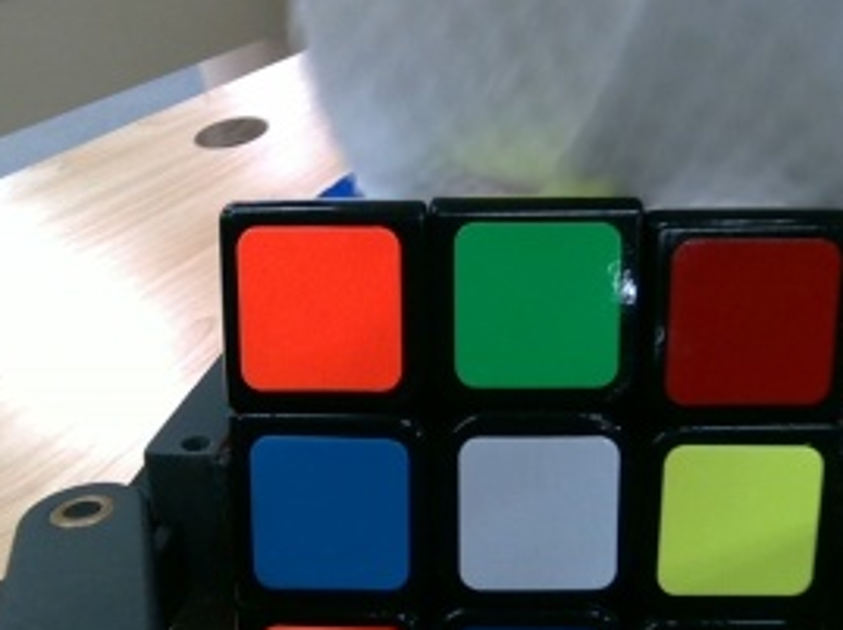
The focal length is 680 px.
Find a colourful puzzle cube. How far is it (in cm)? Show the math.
Pixel: (537, 477)
Endpoints: (233, 471), (841, 471)
Size in pixels = 841 - 233 = 608 px
Real size ~ 6.3 cm
Depth = focal length * real size / size in pixels = 680 * 6.3 / 608 = 7.0 cm
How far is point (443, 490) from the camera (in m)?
0.071
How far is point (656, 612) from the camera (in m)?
0.072
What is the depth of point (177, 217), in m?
0.369
